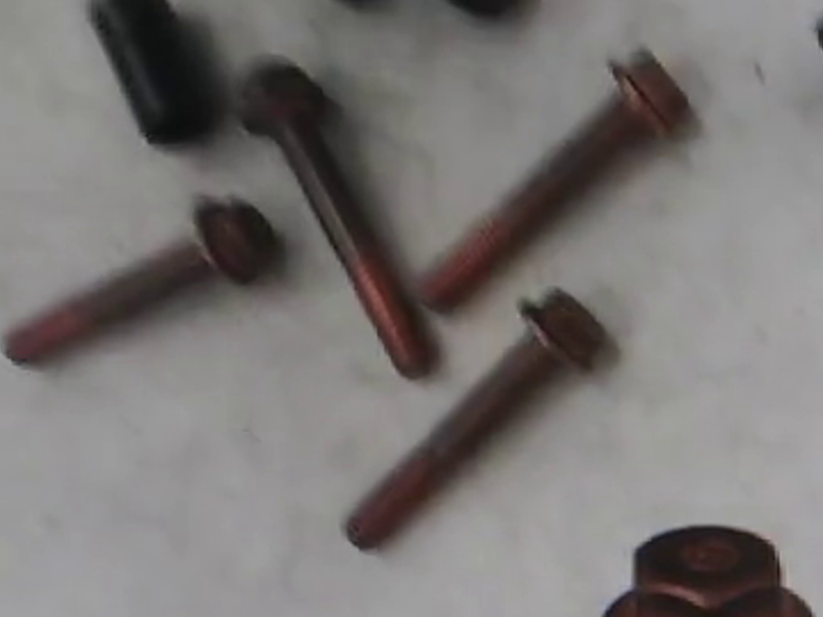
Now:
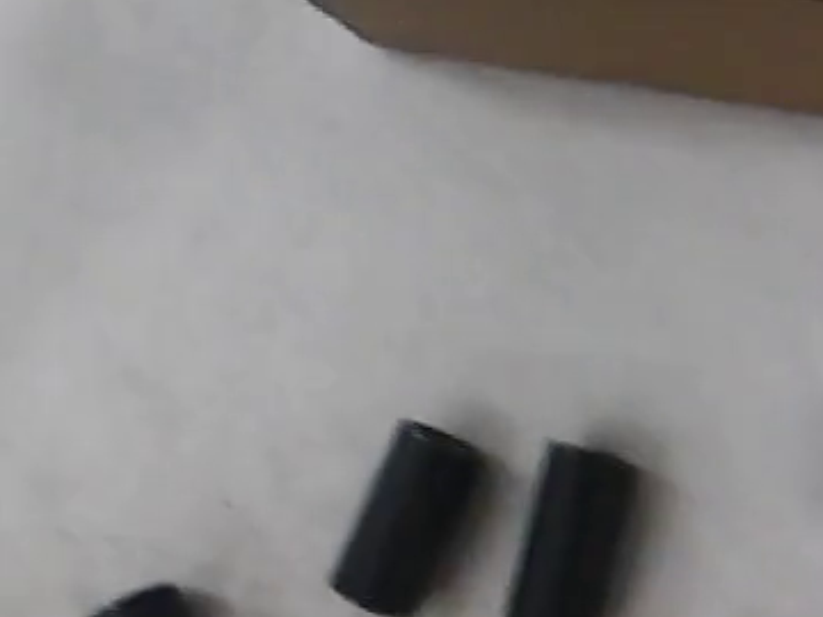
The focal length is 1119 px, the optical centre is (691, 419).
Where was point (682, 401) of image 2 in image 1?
out of view
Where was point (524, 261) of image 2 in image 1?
out of view
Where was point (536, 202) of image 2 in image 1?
out of view
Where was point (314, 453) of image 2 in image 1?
out of view
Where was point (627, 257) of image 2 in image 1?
out of view
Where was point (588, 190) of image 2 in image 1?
out of view
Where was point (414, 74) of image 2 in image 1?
out of view
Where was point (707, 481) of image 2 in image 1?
out of view
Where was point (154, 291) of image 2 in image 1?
out of view
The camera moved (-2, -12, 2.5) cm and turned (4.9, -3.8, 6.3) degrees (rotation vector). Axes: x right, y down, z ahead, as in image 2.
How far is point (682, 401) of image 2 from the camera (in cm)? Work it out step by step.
Match in image 1: out of view, so can't triangulate
Estimated depth ~ 20.5 cm
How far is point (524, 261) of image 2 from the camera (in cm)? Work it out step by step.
Match in image 1: out of view, so can't triangulate
Estimated depth ~ 21.3 cm
